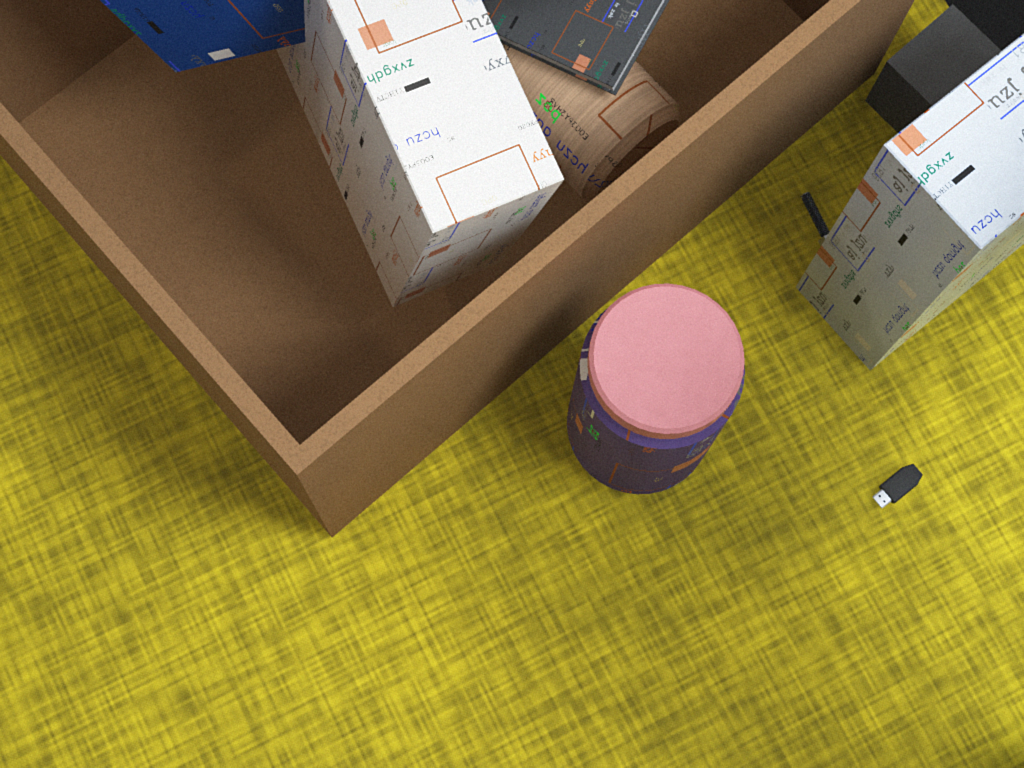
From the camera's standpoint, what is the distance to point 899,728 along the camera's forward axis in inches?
32.77

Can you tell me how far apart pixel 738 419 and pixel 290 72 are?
0.297m

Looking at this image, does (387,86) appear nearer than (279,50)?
Yes

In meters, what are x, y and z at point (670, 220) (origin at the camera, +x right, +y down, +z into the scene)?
(0.081, -0.084, 0.832)

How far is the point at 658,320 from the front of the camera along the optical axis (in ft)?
2.419

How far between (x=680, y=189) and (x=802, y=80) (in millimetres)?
80

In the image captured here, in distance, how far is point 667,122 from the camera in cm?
84.7

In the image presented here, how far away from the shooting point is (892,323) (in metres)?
0.812

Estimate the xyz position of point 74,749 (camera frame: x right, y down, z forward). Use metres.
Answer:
(-0.221, 0.184, 0.822)

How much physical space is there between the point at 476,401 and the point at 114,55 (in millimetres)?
290

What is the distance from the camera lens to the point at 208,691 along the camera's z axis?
83.0cm

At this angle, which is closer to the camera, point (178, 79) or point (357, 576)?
point (357, 576)

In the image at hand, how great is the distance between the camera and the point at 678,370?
0.732 m

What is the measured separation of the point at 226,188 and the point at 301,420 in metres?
0.138

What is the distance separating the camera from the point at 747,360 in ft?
2.884

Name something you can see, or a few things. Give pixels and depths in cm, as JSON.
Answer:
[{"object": "bolt", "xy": [815, 216], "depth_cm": 89.3}]

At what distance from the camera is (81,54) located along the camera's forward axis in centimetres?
89.2
